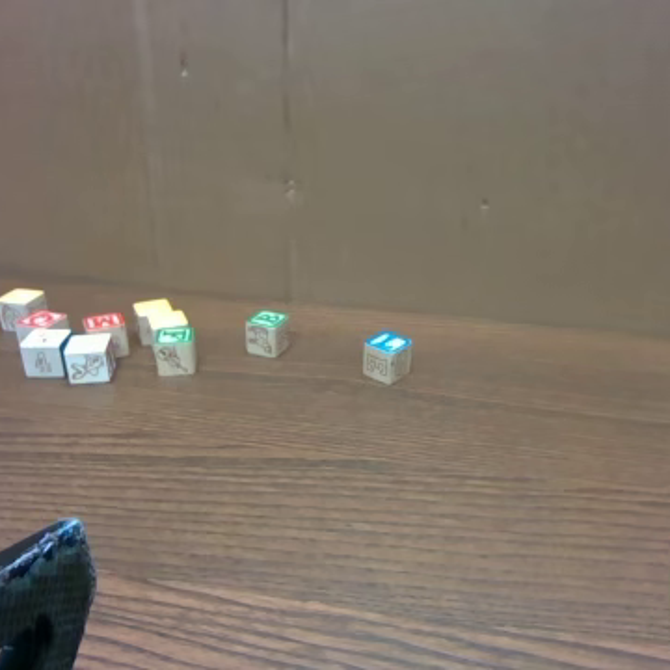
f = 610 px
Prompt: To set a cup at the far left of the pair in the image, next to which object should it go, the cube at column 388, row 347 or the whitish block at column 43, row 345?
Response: the whitish block

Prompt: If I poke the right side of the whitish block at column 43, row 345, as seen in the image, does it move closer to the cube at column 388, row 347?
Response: no

